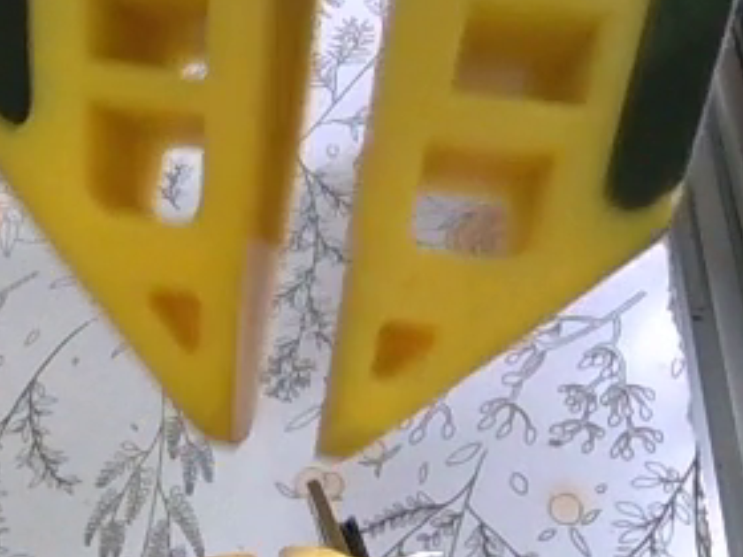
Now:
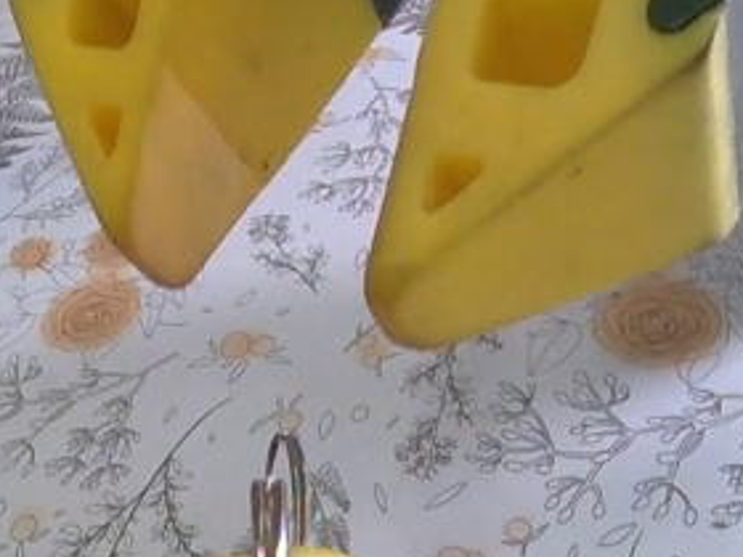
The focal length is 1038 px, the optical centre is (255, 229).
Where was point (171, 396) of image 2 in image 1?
[32, 317]
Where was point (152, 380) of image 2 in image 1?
[12, 301]
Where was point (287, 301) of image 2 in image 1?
hidden
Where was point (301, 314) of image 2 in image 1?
hidden
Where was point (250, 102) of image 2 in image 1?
moved
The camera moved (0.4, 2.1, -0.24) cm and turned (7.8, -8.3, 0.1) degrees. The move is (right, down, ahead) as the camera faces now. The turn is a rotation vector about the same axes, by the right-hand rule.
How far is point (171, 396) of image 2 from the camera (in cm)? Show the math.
In image 1: (32, 317)
Lens distortion: small
Corrected for the turn = (32, 317) rotated by (-7.8, 8.3, -0.1) degrees = (183, 459)
Parallax in y = 459 − 396 = 63 px
Pixels from centre = 459 − 229 = 230 px
Depth = (focal length × move down − pixels from centre × move ahead) / parallax = (1038 × 2.1 − 230 × (-0.24)) / 63 = (2179.8 − (-55.2)) / 63 = 2235 / 63 = 35.5 cm
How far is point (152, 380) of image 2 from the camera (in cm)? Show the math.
In image 1: (12, 301)
Lens distortion: small
Corrected for the turn = (12, 301) rotated by (-7.8, 8.3, -0.1) degrees = (164, 442)
Parallax in y = 442 − 380 = 62 px
Pixels from centre = 442 − 229 = 213 px
Depth = (focal length × move down − pixels from centre × move ahead) / parallax = (1038 × 2.1 − 213 × (-0.24)) / 62 = (2179.8 − (-51.12)) / 62 = 2230.92 / 62 = 36.0 cm
